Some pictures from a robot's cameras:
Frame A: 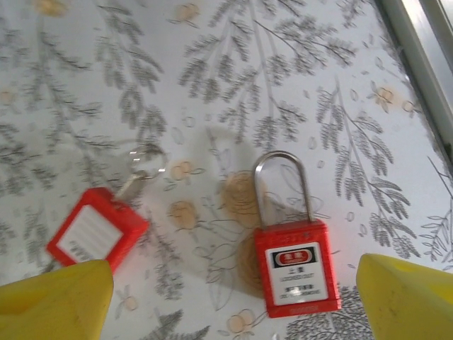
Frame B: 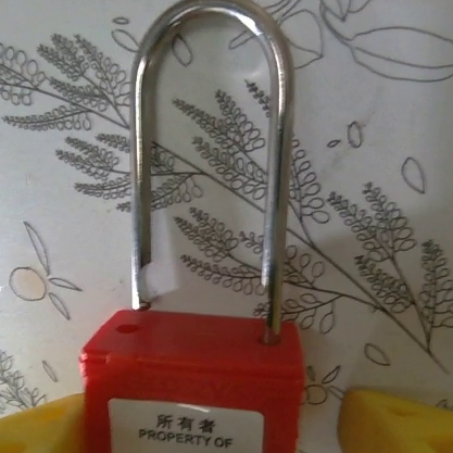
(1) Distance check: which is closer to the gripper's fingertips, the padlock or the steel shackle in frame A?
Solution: padlock
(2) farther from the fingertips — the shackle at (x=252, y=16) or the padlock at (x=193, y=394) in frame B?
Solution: shackle
